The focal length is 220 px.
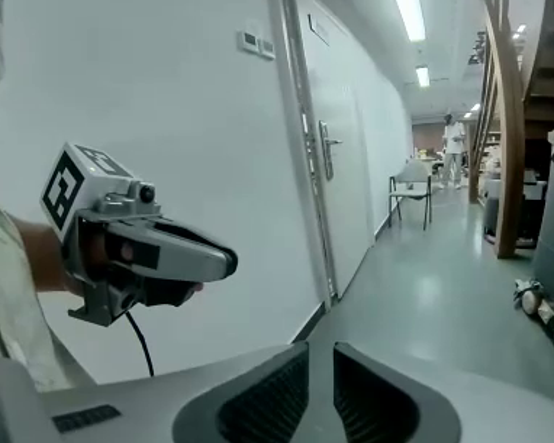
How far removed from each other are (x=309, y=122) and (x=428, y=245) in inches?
65.94

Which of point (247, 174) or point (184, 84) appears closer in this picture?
point (184, 84)

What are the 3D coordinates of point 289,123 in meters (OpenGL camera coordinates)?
(0.054, 0.521, -1.132)

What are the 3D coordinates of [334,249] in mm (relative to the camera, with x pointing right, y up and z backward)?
(370, -183, -1378)

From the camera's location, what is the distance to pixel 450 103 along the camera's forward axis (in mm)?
2970

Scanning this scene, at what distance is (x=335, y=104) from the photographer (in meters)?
1.426

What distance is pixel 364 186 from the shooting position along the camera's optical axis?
74.16 inches

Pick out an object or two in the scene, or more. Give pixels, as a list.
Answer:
- chair (409, 188)

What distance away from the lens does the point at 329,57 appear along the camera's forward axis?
1.372 metres

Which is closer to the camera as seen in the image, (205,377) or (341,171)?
(205,377)

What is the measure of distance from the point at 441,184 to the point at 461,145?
32.33 inches

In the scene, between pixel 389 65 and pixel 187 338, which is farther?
pixel 389 65

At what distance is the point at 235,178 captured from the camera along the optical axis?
877 mm

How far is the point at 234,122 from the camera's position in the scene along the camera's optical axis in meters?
0.866

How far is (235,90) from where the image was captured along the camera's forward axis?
2.819 feet

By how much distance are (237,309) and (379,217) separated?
1978 millimetres

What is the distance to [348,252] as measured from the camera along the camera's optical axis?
1.571 metres

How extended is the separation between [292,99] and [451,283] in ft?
5.281
